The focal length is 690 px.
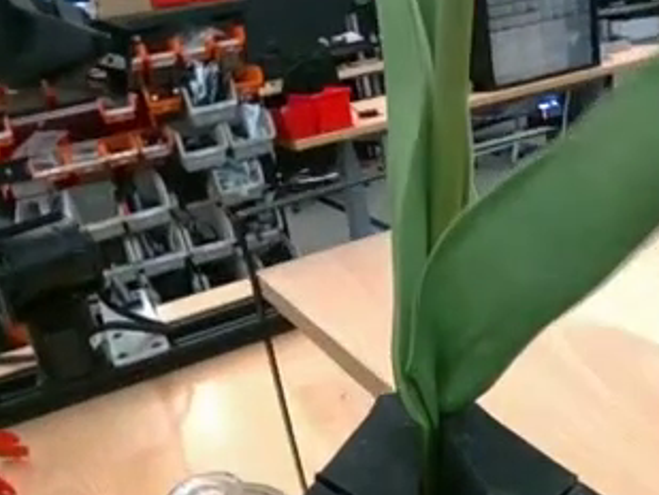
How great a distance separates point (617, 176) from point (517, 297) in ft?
0.067

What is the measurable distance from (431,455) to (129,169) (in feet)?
7.340

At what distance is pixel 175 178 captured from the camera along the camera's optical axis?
7.454 ft

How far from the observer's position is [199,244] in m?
2.274

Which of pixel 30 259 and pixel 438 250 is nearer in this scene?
pixel 438 250

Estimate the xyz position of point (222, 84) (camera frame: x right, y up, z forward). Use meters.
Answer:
(-0.326, 0.498, 2.189)

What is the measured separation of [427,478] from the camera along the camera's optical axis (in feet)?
0.290

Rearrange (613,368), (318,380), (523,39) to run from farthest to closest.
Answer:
1. (523,39)
2. (318,380)
3. (613,368)

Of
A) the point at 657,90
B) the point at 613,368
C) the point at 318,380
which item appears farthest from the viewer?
the point at 318,380

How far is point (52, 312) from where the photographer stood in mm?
590

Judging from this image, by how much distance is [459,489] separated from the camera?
0.262 ft

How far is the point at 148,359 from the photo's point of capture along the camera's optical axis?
611 mm

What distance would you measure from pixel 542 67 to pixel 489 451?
2655 mm

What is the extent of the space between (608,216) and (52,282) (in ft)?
1.813

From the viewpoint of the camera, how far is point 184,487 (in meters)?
0.288

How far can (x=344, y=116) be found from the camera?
7.666 feet

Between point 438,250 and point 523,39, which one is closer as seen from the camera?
point 438,250

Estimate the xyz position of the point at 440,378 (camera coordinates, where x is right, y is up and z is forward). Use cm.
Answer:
(1.6, -1.9, 9.7)

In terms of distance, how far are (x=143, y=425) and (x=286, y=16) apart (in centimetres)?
433.6

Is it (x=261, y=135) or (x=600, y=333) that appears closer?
(x=600, y=333)

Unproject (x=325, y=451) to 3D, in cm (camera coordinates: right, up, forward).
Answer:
(-0.3, -13.6, 45.1)

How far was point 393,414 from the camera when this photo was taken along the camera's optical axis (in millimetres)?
95

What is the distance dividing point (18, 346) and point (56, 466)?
0.506ft
